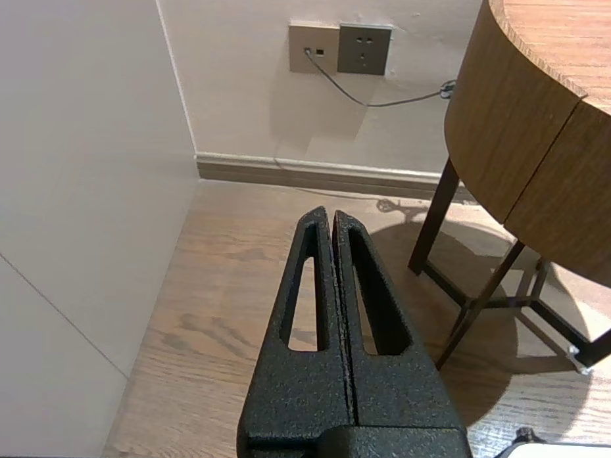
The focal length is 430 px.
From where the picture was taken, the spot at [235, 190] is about 111.6 centimeters away.
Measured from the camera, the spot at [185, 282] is 94.8 centimeters away.
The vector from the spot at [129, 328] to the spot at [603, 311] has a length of 95.6 centimeters.
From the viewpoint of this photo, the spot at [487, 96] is 39.9 centimeters away.
